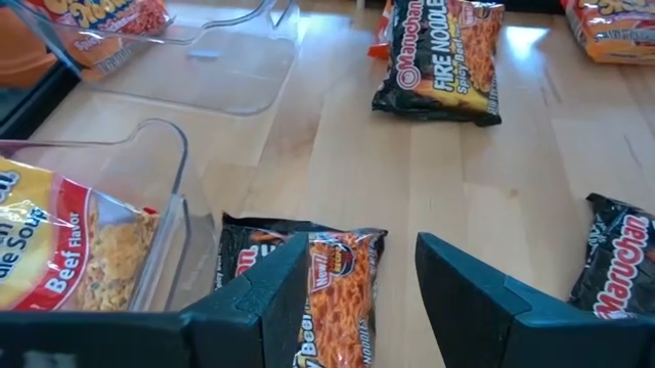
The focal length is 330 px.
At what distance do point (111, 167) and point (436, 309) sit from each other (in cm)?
33.1

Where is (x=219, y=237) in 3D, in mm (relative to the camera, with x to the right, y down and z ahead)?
(-88, 40, 263)

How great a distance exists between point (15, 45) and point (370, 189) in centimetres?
184.5

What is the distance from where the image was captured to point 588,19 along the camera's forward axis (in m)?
0.380

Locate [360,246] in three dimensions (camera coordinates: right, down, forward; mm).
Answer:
(21, 41, 231)

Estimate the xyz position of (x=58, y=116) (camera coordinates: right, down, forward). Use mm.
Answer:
(-293, -77, 353)

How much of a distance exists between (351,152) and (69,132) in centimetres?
29.2

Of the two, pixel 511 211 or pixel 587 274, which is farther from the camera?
pixel 511 211

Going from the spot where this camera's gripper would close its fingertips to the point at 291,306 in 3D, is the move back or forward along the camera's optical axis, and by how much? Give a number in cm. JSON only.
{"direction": "back", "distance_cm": 3.1}

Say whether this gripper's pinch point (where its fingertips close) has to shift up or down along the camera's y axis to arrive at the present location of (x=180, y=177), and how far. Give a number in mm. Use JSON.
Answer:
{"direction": "up", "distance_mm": 24}

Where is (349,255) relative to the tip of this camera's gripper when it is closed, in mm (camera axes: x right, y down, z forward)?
(3, 27, 115)

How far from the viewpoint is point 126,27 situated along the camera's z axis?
14.85 inches

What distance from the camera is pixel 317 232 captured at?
244mm

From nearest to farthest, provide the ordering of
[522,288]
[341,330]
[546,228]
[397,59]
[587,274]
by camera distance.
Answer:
[522,288]
[341,330]
[587,274]
[546,228]
[397,59]

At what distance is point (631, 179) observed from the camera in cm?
29.5

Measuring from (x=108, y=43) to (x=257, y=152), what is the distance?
21.9 centimetres

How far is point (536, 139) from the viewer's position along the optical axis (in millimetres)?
324

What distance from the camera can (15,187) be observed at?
0.200 m

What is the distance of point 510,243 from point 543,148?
117 mm

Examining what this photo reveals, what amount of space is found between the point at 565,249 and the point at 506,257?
0.049 meters

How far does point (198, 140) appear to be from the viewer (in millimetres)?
331

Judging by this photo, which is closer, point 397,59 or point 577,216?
point 577,216

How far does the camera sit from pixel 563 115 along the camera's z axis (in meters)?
0.342

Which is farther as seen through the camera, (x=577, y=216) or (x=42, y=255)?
(x=577, y=216)

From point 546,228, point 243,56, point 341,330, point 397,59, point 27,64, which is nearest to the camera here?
point 341,330

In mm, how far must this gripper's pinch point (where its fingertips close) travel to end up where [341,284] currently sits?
109

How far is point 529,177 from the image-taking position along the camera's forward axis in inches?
11.77
